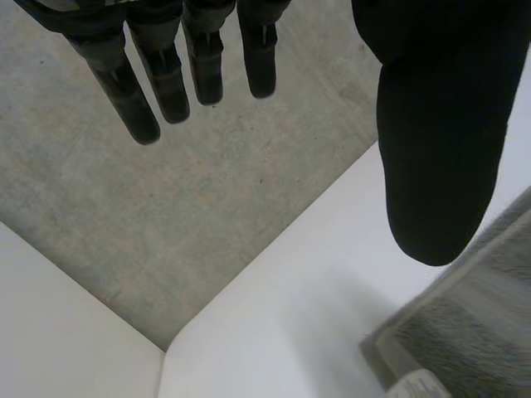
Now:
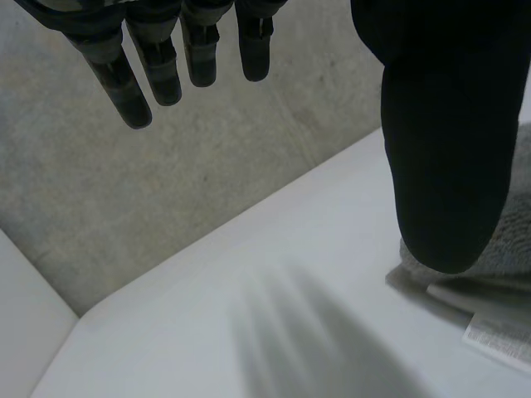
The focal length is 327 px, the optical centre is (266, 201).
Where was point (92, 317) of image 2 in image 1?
[179, 348]
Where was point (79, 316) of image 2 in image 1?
[164, 350]
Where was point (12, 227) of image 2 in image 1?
[79, 273]
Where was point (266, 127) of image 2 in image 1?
[314, 112]
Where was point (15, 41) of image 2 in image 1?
[44, 82]
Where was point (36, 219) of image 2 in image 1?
[101, 259]
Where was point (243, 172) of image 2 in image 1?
[299, 166]
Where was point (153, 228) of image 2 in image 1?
[219, 244]
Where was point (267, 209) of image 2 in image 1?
[336, 199]
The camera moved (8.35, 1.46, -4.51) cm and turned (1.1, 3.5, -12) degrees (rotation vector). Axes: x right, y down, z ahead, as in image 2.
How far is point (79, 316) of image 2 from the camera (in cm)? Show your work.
In image 1: (164, 350)
Lens distortion: small
Without the rotation = (164, 350) rotated by (-1.1, -3.5, 12) degrees = (110, 334)
Shift in x = 110 - 79 = 31 px
Pixels from centre = 110 - 266 = -156 px
Depth = (focal length * move right - pixels from centre * move ahead) / shift = (327 * 8.35 - (-156) * (-4.51)) / 31 = (2730.45 - 703.56) / 31 = 2026.89 / 31 = 65.4 cm
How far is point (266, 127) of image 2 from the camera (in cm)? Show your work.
In image 1: (314, 112)
Lens distortion: small
Without the rotation = (314, 112) rotated by (-1.1, -3.5, 12) degrees = (310, 129)
Shift in x = 310 - 266 = 44 px
Pixels from centre = 310 - 266 = 44 px
Depth = (focal length * move right - pixels from centre * move ahead) / shift = (327 * 8.35 - 44 * (-4.51)) / 44 = (2730.45 - (-198.44)) / 44 = 2928.89 / 44 = 66.6 cm
